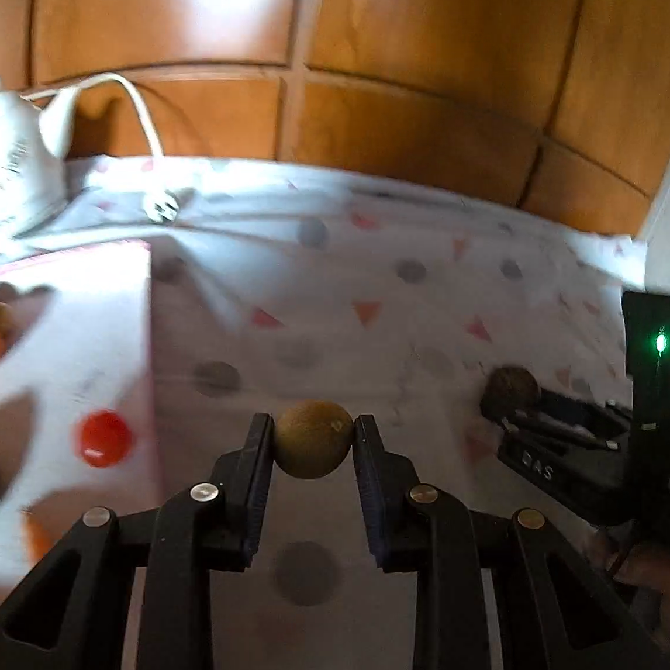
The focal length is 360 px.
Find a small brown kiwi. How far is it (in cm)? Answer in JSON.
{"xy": [313, 439], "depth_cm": 10.2}
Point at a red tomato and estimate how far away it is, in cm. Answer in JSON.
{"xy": [104, 438], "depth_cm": 13.8}
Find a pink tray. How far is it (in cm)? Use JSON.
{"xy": [142, 331], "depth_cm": 21.5}
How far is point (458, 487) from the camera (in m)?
0.17
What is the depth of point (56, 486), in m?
0.13
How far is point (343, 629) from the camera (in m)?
0.11
